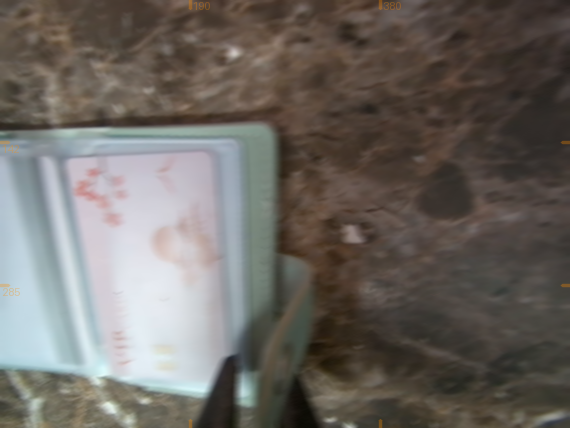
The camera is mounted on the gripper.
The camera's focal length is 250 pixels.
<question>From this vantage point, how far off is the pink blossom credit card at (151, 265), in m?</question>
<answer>0.088 meters</answer>
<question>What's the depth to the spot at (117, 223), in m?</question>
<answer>0.085 meters</answer>
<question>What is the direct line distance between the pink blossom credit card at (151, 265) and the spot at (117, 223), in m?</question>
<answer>0.019 meters</answer>
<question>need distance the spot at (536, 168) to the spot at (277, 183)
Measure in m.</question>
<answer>0.076 meters</answer>
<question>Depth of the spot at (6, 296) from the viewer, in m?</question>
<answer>0.094 meters</answer>
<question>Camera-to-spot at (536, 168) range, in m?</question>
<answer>0.084 meters</answer>
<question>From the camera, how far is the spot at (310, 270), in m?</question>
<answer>0.094 meters</answer>
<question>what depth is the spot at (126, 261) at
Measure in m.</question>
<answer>0.088 meters</answer>
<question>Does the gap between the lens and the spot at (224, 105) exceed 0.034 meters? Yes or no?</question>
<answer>Yes</answer>
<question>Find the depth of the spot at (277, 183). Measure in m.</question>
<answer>0.086 meters</answer>
